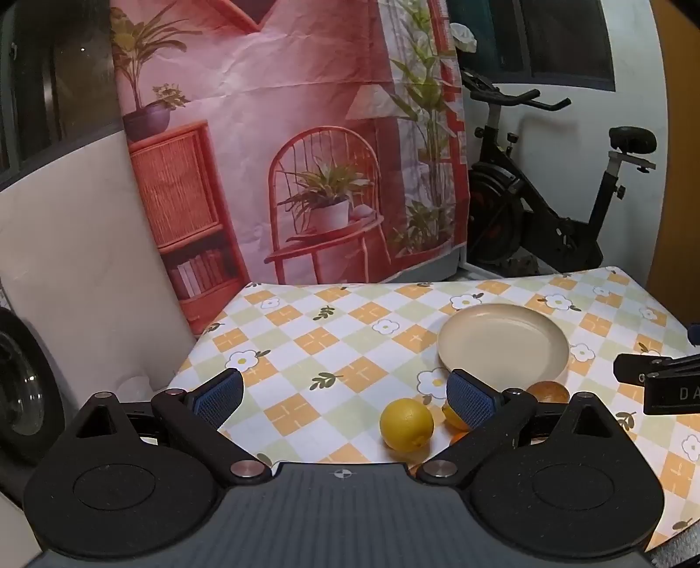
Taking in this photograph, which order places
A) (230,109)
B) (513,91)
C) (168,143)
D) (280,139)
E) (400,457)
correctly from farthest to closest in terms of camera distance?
(513,91) > (280,139) > (230,109) > (168,143) > (400,457)

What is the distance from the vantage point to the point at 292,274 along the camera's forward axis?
1.031 m

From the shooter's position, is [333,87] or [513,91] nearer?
[333,87]

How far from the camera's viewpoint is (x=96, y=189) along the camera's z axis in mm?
819

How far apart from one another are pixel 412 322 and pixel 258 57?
79.5 centimetres

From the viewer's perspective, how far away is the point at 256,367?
1.591 feet

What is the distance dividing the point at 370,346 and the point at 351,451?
18.9 centimetres

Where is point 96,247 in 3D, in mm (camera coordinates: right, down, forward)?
(-853, -168, 881)

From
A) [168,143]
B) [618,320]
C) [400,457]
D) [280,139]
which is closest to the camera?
[400,457]

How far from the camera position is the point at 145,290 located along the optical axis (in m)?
1.036

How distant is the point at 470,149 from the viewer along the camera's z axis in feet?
4.500

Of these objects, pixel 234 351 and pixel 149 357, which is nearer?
pixel 234 351

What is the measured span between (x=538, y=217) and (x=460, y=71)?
73.9 cm

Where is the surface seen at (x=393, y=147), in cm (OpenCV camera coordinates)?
(17.3, -52.3, 106.7)

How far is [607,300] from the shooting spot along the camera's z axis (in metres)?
0.480

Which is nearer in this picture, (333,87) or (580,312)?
(580,312)

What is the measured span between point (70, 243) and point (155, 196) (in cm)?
47.8

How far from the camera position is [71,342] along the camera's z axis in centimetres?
90.1

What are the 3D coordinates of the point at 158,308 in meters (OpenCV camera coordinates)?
(-0.692, 0.046, 1.084)

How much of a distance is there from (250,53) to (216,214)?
1.536 ft

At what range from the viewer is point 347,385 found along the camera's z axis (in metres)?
0.432

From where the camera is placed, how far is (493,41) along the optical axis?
129.9cm

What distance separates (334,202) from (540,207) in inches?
34.38
